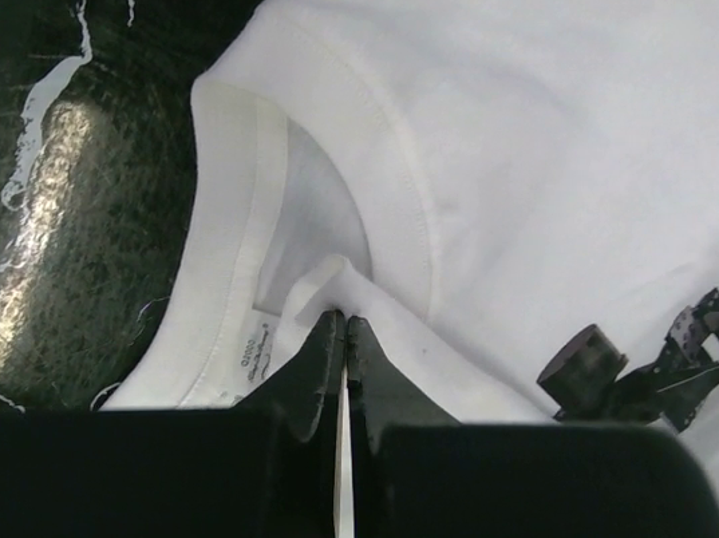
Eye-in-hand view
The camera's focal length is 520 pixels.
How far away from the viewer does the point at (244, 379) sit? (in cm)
18.0
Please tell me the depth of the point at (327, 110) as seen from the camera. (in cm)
16.4
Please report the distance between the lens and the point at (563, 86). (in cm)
18.7
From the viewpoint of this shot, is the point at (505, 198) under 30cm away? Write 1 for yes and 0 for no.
1
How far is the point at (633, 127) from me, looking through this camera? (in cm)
20.1
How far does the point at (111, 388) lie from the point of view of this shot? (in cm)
17.6
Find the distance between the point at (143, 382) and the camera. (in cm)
17.2
